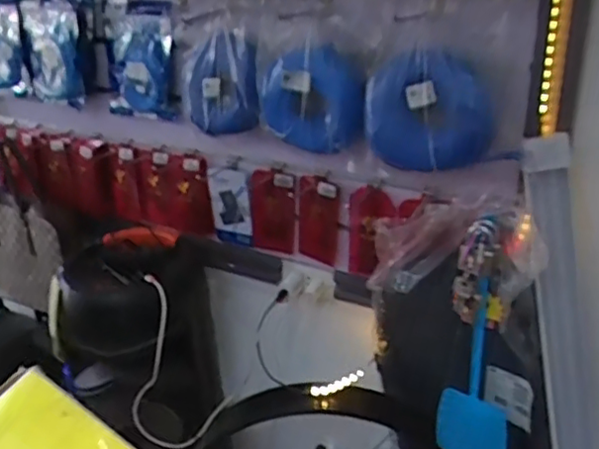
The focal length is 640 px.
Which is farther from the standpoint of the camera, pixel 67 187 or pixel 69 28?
pixel 67 187

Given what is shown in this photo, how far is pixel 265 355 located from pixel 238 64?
529 millimetres

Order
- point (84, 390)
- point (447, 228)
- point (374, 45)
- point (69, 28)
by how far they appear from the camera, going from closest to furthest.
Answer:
point (374, 45), point (447, 228), point (69, 28), point (84, 390)

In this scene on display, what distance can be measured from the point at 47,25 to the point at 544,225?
882 millimetres

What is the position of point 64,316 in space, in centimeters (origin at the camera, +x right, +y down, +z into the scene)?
(-40.9, 16.2, 111.8)

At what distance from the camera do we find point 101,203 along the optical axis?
1.31 meters

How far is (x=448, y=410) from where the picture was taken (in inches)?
42.89

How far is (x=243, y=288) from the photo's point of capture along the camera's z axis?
1322 mm

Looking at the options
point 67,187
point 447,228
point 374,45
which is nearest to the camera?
point 374,45

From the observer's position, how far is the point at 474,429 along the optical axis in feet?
3.60

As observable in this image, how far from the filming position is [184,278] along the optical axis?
1.24m

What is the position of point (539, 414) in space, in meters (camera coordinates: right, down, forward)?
(0.399, 0.317, 1.068)

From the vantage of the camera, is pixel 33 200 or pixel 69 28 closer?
pixel 69 28

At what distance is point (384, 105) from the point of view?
2.863ft

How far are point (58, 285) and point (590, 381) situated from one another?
91.3 centimetres

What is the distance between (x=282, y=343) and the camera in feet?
3.88

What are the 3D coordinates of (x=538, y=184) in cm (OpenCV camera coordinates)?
(34.3, -5.8, 92.2)

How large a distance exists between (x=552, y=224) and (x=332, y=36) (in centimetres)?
40.5

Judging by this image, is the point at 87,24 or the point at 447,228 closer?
the point at 447,228

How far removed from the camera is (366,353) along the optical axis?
117.1 cm

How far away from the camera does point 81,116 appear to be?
127.0cm

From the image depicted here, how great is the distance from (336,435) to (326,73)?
29.88 inches

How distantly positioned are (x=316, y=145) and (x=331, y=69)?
0.13 meters
